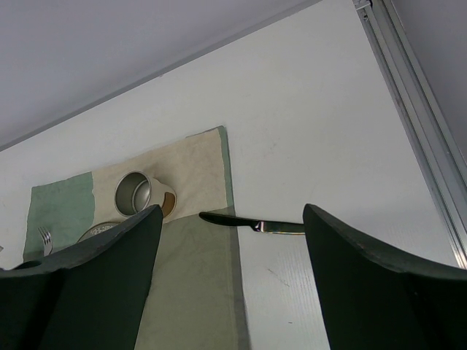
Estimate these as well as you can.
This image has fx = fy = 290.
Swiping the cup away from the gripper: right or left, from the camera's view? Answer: left
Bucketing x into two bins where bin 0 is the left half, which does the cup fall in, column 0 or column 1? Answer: column 0
